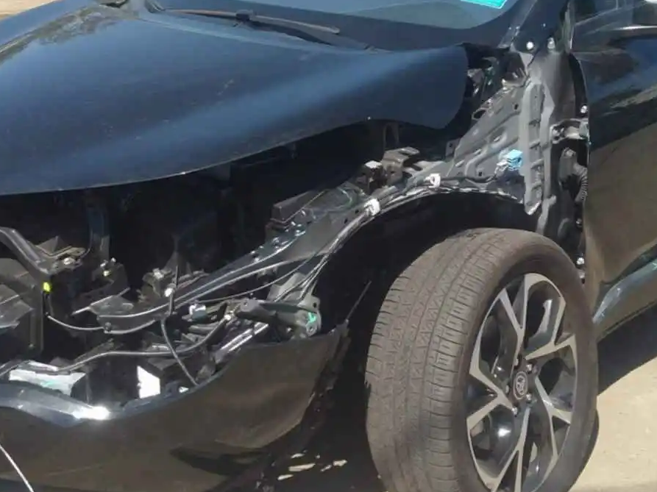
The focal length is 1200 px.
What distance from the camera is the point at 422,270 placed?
2.99 m

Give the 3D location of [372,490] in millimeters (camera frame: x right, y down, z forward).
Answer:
(123, 686, 3385)

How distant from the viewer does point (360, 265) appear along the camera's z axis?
2.99m

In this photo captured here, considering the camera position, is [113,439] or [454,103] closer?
[113,439]

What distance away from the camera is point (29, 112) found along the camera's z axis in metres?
3.04

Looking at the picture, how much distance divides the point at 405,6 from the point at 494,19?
302 millimetres

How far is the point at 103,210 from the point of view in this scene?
2.85 metres

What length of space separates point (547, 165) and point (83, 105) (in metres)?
1.26

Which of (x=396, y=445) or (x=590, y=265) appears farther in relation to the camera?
(x=590, y=265)

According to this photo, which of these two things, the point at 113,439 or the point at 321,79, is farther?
the point at 321,79

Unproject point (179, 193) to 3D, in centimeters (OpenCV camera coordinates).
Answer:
(-37, -13, 298)

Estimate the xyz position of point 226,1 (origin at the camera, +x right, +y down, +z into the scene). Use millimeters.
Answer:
(-323, -775, 3804)

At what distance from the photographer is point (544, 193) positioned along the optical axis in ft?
10.9

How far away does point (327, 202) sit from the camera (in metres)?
2.99

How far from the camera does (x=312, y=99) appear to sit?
2967mm

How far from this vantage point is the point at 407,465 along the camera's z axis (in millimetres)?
2923

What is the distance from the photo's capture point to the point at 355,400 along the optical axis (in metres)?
3.29

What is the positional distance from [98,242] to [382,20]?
1136 millimetres

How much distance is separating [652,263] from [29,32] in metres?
2.10

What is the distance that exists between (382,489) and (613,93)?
129 cm

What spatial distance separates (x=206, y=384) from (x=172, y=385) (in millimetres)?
99
